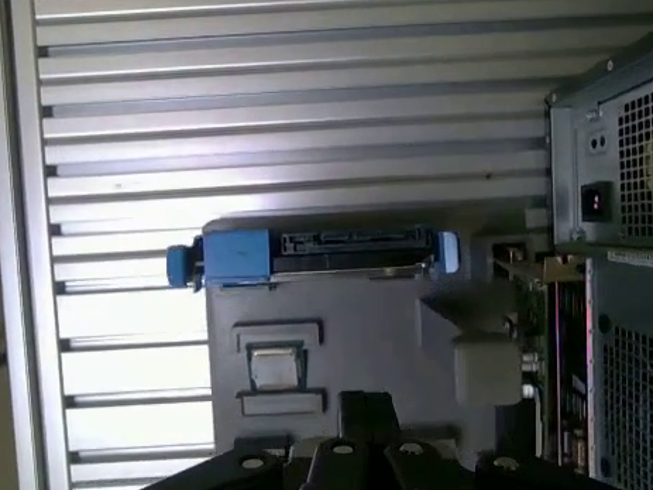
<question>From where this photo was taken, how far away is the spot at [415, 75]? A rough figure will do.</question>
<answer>38 cm</answer>
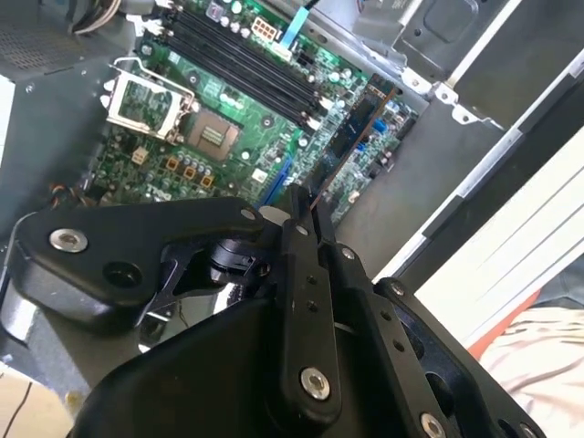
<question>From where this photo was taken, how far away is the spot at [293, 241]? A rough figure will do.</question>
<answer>11 cm</answer>
